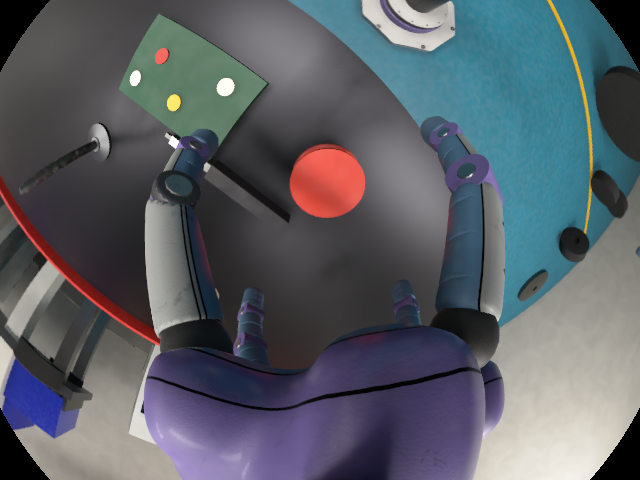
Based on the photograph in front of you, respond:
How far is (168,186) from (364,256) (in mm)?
327

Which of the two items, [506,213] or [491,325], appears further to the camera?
[506,213]

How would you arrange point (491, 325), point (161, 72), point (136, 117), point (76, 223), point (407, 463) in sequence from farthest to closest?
point (76, 223) → point (136, 117) → point (161, 72) → point (491, 325) → point (407, 463)

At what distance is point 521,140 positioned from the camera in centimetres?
95.2

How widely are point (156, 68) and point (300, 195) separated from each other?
265 mm

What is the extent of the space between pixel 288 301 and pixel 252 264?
0.393 feet

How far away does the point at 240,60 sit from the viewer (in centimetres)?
17.9

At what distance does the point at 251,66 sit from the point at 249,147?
0.104m

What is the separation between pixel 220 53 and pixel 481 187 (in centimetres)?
27.4

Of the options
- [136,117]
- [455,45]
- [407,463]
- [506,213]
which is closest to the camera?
[407,463]

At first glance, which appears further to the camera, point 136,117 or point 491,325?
point 136,117

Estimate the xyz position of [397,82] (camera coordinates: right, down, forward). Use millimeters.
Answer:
(396, -806, 861)

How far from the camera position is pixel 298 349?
23.17 inches

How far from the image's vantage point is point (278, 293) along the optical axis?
42.1 cm

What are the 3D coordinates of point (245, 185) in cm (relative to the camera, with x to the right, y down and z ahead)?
(-9.8, -7.2, 26.9)

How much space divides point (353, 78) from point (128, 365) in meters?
4.522

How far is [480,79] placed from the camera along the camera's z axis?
2.528 ft

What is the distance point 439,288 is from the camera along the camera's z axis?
0.060 metres

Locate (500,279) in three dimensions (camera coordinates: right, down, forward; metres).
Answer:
(0.052, 0.011, 0.047)

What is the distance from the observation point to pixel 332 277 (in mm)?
393

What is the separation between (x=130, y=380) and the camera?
2.095m

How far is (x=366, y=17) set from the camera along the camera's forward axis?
0.621 metres
